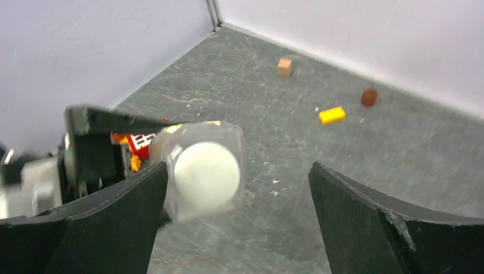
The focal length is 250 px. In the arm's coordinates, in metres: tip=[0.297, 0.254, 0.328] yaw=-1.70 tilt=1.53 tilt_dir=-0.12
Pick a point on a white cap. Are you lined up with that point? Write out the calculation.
White cap: pixel (206, 174)
Where the gripper would land, going straight down: (238, 165)
Gap right in the image ≈ -0.018 m
Gap up in the image ≈ -0.007 m
Image right, in the arm's axes = (cos(yaw), sin(yaw)) = (cos(-1.70), sin(-1.70)) = (-0.129, -0.992)
Image up, in the arm's axes = (-sin(yaw), cos(yaw)) = (0.992, -0.129)
Move = gap right * image right + gap up * image up = -0.018 * (-0.129, -0.992) + (-0.007) * (0.992, -0.129) = (-0.005, 0.019) m
Goal = tip + move = (0.297, 0.254) + (-0.005, 0.019) = (0.292, 0.273) m
Length of the move = sqrt((-0.005)^2 + 0.019^2) = 0.01965 m
Lined up (within 0.02 m)? 0.01965 < 0.02, so yes
